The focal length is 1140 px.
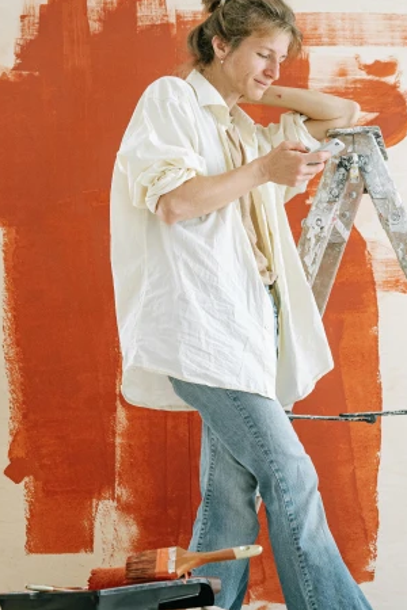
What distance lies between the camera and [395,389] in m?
3.00

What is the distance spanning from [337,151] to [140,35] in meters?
0.73

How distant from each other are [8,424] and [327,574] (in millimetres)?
956

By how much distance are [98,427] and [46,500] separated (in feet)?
0.72

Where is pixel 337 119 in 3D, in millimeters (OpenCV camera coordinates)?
(304, -422, 2606)

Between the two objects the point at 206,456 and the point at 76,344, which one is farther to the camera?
the point at 76,344

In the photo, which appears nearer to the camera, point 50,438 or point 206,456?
point 206,456

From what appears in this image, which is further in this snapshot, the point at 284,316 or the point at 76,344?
the point at 76,344

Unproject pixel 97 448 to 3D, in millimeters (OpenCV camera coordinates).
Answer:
(-266, 358, 2847)

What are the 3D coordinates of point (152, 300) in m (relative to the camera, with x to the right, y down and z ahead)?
(-0.10, -0.01, 2.20)

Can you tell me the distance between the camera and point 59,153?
2877 mm

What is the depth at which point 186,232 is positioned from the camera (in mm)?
2217

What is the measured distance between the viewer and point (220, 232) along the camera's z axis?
226cm

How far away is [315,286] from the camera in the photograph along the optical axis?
8.67 ft

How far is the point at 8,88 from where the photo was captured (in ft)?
9.38

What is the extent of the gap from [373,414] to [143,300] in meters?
0.66

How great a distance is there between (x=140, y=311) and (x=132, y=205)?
0.71 feet

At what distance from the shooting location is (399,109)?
9.98ft

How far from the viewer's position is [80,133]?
289 cm

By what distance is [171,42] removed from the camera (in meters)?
2.93

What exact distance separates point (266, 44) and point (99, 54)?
700mm
